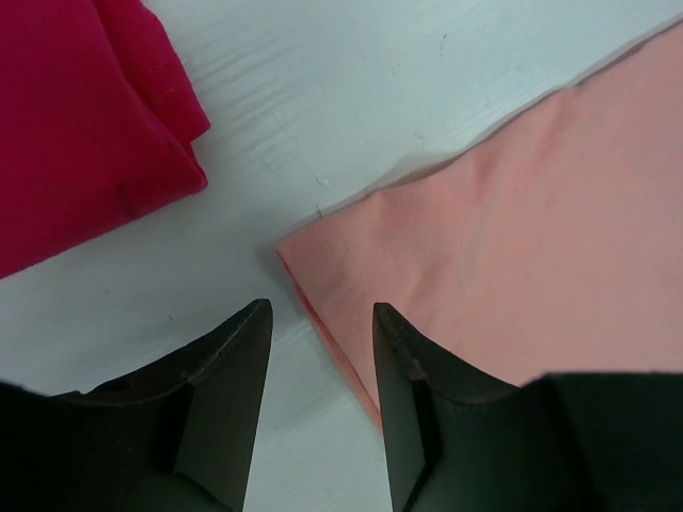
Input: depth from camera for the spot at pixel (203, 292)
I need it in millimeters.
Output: The spot at pixel (203, 292) is at a depth of 157 mm.
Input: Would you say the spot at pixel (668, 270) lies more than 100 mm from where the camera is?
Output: Yes
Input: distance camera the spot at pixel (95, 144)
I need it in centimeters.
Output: Relative to the camera, the spot at pixel (95, 144) sits at a depth of 10.8 cm.
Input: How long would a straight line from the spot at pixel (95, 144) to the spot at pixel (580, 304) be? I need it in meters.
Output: Measured in 3D, the distance from the spot at pixel (95, 144) to the spot at pixel (580, 304) is 0.232 m.
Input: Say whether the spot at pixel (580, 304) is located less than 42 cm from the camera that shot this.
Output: Yes
